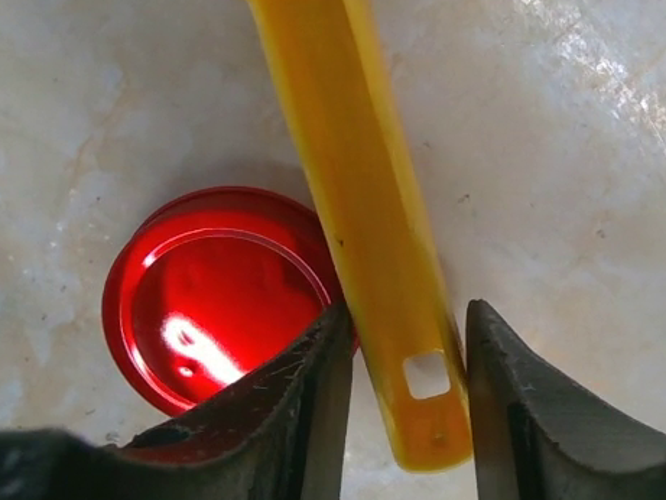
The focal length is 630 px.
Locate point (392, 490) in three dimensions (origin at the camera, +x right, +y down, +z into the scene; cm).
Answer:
(1.8, 7.1, 18.8)

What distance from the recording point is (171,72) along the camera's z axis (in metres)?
0.152

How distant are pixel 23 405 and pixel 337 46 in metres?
0.136

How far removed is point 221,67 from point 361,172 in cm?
4.6

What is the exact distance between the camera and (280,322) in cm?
15.7

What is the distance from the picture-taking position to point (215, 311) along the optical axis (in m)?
0.158

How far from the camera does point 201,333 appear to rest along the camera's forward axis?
16.1cm

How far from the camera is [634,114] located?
14.2 centimetres

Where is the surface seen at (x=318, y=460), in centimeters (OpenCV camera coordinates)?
(-0.2, 3.0, 9.2)

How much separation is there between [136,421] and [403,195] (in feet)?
0.352

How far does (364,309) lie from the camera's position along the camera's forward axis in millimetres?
137

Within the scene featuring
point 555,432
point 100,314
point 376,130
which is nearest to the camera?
point 555,432

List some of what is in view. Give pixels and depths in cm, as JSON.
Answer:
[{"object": "red lid", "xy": [211, 301], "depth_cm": 15.7}, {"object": "yellow-orange scoop", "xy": [363, 164], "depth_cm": 13.0}]

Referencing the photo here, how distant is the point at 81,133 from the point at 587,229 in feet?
0.418

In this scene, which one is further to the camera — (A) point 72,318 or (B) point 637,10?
(A) point 72,318

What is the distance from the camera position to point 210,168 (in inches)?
6.27

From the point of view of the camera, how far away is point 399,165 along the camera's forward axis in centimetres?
13.0
